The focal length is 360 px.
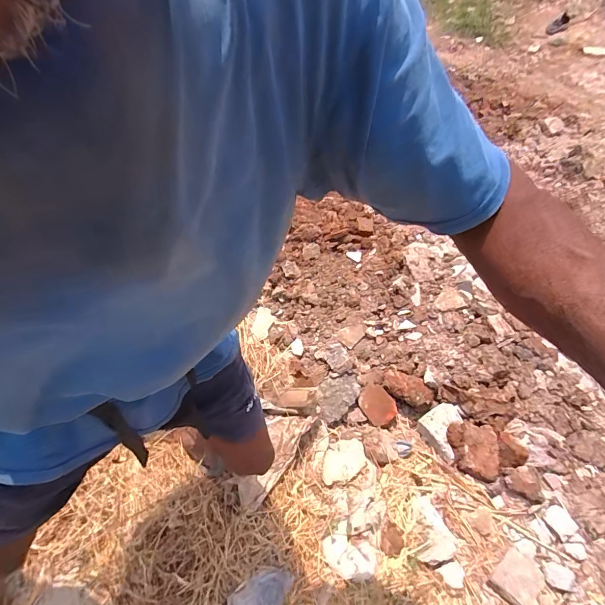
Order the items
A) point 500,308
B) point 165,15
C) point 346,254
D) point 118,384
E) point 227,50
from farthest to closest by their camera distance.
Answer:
point 346,254 > point 500,308 > point 118,384 > point 227,50 > point 165,15

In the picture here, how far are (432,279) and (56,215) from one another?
5.109ft

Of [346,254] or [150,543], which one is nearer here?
[150,543]

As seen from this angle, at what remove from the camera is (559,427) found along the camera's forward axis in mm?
1229

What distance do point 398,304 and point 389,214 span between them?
4.182 ft

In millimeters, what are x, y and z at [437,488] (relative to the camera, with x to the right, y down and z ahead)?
(429, 589, 1152)

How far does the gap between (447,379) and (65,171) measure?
1.392 m

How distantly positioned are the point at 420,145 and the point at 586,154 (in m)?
2.420

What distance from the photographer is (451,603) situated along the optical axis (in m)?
0.958

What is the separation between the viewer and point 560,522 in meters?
1.072

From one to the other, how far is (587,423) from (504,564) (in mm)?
563

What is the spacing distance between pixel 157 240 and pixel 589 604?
4.643 ft

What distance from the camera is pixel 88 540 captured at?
0.965 metres

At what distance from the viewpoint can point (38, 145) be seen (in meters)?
0.145

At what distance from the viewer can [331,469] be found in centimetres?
114.2

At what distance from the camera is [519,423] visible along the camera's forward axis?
1.241 m

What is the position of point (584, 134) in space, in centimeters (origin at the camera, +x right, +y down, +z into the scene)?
(164.1, -98.0, 211.3)

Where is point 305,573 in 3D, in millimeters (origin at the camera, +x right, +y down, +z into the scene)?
(7, 720, 966)

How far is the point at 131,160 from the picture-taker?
6.86 inches

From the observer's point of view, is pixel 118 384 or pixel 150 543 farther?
pixel 150 543

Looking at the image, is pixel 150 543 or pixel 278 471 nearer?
pixel 150 543

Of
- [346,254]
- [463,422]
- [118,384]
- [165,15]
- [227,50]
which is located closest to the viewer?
[165,15]

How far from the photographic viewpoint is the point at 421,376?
1341 millimetres
